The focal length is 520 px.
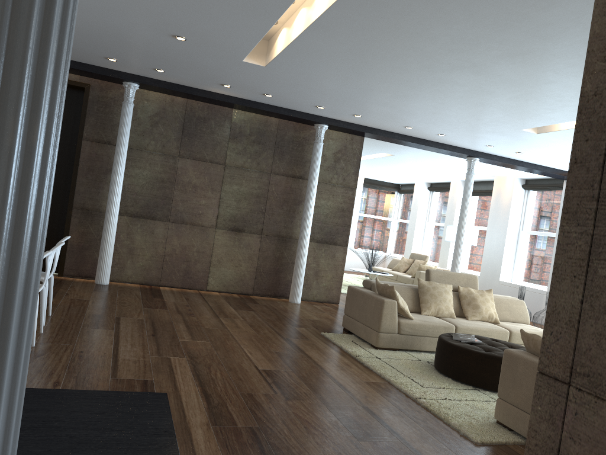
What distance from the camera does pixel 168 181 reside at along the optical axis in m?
7.99

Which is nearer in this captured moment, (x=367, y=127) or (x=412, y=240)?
(x=367, y=127)

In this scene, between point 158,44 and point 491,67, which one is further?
point 158,44

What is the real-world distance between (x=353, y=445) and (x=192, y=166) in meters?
5.75

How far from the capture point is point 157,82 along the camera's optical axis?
7449 millimetres

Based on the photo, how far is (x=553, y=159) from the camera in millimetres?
8967

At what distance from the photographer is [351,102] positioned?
23.3 feet

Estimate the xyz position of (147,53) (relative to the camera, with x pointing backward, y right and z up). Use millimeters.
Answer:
(-6203, -1843, 2053)

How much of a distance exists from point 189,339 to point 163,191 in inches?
135

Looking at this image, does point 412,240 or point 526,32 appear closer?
point 526,32

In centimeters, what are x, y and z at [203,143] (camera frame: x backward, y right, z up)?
(-813, -154, 130)

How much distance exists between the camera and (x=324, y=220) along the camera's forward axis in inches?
348

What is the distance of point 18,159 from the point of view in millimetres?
431

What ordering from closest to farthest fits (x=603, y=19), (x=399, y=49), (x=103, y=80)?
(x=603, y=19) → (x=399, y=49) → (x=103, y=80)

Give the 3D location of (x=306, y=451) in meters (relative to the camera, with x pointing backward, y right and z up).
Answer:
(-3.02, 0.02, -1.29)

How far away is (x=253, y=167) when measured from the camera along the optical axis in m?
8.40

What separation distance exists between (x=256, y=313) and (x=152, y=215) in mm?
2288

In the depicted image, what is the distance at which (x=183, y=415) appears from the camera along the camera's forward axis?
327cm

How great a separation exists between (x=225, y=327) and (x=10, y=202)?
5.62m

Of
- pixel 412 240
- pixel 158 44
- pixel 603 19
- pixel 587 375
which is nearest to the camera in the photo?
pixel 587 375

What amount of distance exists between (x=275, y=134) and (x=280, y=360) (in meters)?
4.53

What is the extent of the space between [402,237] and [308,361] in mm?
12088

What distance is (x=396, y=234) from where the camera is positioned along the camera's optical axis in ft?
56.0
